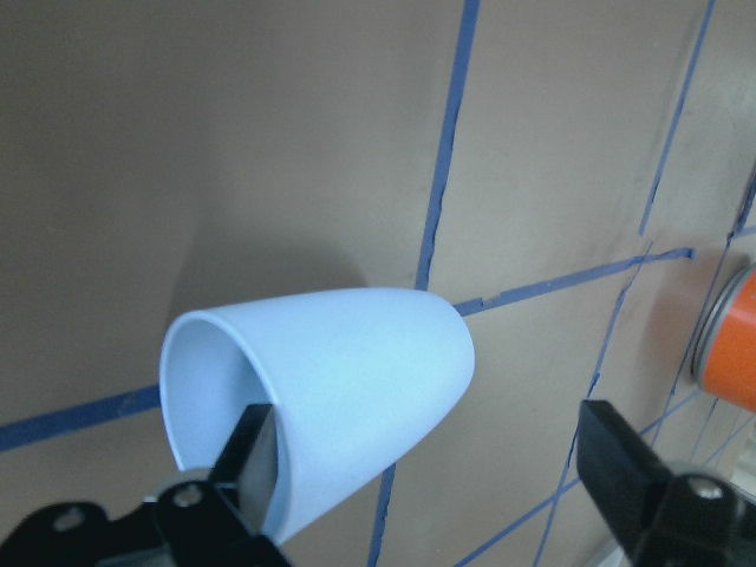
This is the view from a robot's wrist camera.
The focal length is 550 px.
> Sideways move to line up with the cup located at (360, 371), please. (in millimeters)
Left: 20 millimeters
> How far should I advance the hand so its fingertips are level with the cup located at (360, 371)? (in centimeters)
1.3 centimeters
